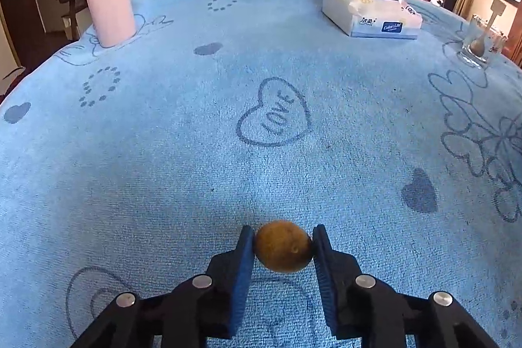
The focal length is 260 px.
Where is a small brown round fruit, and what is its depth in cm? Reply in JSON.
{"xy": [283, 245], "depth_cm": 11.3}
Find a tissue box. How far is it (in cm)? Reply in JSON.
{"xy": [371, 16], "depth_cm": 27.4}
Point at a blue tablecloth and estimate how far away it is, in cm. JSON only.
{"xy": [185, 158], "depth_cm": 17.2}
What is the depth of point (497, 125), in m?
0.218
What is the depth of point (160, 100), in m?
0.204
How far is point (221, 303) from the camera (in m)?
0.070
